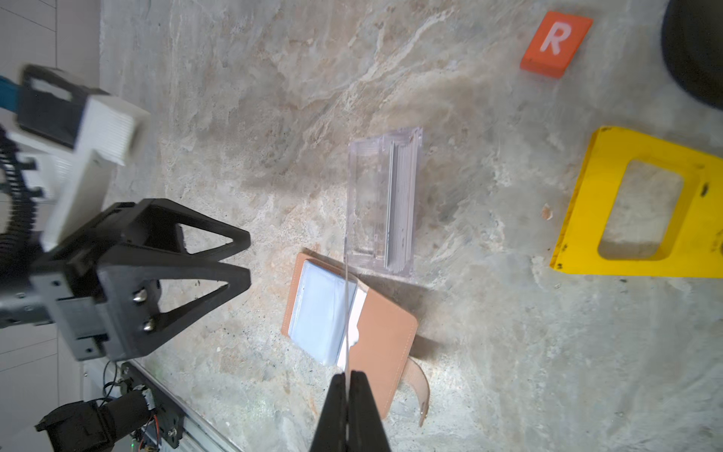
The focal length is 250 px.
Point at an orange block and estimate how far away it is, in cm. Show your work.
Pixel: (561, 33)
Edges: (536, 32), (574, 53)
Size in pixels = sqrt((574 - 536)**2 + (53 - 32)**2) = 43 px
Physical size ~ 2.9 cm
Distance from the camera = focal length * physical size / size in pixels = 250 * 2.9 / 43 = 16.9 cm
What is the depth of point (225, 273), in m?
0.180
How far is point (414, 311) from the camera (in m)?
0.253
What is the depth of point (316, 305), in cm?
28.7
